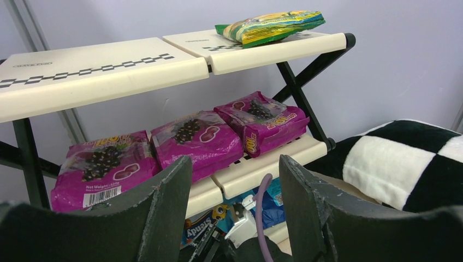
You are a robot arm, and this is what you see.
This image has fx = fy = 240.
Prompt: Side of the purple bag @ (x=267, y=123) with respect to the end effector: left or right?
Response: Right.

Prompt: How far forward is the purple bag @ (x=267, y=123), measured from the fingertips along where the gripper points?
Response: About 21.2 cm.

